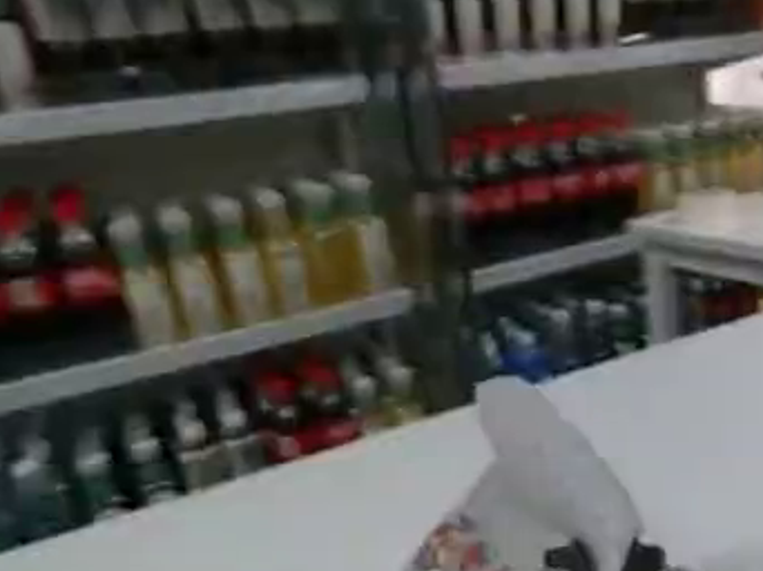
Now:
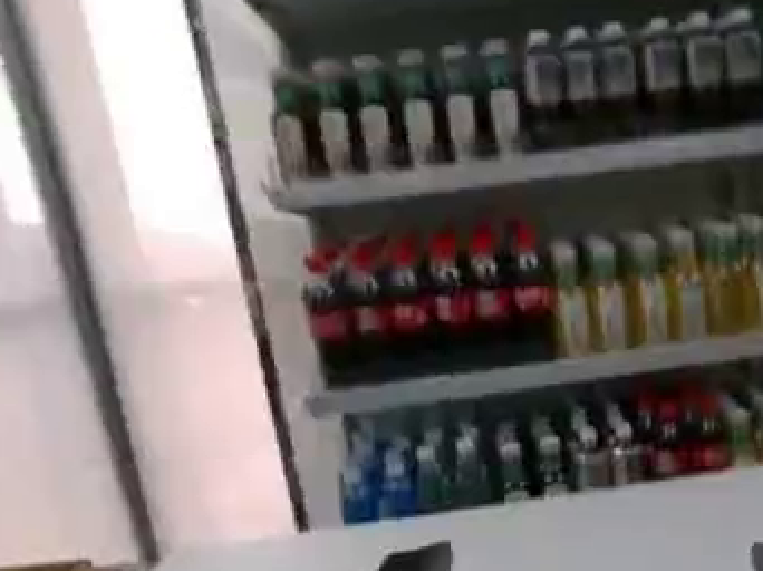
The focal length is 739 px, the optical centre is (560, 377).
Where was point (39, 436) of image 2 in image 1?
out of view
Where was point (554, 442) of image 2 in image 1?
[152, 445]
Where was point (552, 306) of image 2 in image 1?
[119, 289]
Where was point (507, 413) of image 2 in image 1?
[90, 420]
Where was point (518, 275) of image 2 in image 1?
[67, 255]
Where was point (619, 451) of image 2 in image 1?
[231, 442]
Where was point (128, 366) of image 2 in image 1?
out of view
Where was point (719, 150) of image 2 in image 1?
[296, 102]
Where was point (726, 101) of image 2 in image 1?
[299, 46]
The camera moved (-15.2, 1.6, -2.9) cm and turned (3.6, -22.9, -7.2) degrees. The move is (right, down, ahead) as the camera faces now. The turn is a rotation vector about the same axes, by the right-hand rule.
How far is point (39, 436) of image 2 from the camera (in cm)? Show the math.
Match in image 1: out of view, so can't triangulate
Depth ≈ 190.2 cm
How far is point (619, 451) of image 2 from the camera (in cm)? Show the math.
Match in image 1: (231, 442)
Lens distortion: small
With the camera's turn undone = (231, 442) rotated by (-3.6, 22.9, 7.2) degrees = (537, 461)
Shift in x = 537 − 619 = -82 px
Pixels from centre = 537 − 560 = -23 px
Depth = (focal length × move right − pixels from centre × move ahead) / shift = (739 × (-15.2) − (-23) × (-2.9)) / (-82) = (-11232.8 − 66.7) / (-82) = -11299.5 / (-82) = 137.8 cm
